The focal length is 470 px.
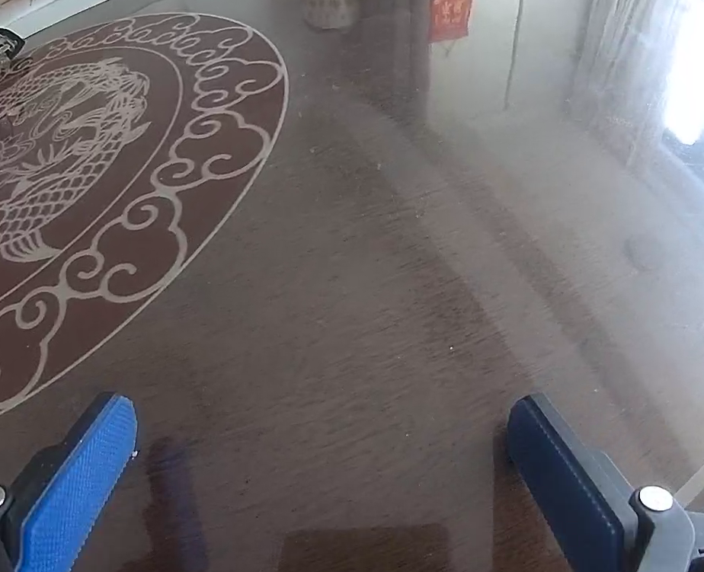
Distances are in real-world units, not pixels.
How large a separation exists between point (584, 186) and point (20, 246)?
242mm

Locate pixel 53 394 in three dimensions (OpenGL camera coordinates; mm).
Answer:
(-98, -38, -130)

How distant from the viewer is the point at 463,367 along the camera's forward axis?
0.438ft

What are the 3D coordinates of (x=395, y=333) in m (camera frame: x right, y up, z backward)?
(0.013, -0.014, -0.141)

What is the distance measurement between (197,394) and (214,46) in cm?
22.1

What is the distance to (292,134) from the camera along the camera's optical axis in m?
0.197

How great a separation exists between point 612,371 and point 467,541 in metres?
0.069

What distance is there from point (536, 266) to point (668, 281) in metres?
0.056

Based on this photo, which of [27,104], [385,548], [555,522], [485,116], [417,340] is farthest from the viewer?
[27,104]

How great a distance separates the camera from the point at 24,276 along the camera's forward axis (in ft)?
0.518

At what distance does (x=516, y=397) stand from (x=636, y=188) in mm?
115

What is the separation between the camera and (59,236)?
0.553 feet

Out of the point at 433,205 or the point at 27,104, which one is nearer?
the point at 433,205

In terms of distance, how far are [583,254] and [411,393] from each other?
8.2 cm

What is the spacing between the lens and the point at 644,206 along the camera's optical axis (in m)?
0.168

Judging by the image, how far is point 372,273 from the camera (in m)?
0.153

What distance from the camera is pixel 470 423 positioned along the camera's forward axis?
0.406 ft

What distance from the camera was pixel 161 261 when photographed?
15.9cm

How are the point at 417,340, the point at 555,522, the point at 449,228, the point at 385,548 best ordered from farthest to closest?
the point at 449,228
the point at 417,340
the point at 385,548
the point at 555,522

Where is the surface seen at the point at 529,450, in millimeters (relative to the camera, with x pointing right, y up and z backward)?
(44, -40, -105)

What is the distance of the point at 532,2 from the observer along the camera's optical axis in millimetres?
286

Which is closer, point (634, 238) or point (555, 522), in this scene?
point (555, 522)

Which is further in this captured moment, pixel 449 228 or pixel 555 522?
pixel 449 228
